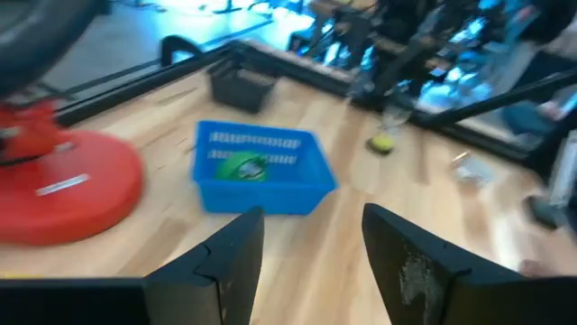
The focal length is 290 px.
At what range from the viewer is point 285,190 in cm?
30.3

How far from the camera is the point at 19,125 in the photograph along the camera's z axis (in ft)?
0.794

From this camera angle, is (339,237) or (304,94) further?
(304,94)

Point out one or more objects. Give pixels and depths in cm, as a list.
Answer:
- blue tray (261, 167): 38.2 cm

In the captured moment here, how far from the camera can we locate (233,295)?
67mm

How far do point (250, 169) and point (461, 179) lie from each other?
14.94 inches

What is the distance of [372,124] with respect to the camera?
0.603 m

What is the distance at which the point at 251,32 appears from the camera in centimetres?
372.2

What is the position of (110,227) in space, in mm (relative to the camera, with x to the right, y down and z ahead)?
(-174, 60, 280)

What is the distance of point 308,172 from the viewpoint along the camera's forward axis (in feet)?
1.247

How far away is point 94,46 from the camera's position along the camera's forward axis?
2.477 metres

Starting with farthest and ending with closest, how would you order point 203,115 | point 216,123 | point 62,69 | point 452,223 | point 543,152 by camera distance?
point 62,69
point 543,152
point 203,115
point 452,223
point 216,123

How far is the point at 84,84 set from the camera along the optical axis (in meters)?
1.986

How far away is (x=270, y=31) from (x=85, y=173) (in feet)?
13.480

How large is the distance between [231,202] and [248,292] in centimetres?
23.3

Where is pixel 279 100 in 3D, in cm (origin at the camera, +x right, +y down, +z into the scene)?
(-2.1, -12.9, 58.6)

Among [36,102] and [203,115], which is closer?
[36,102]

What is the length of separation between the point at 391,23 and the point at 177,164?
34.4 centimetres
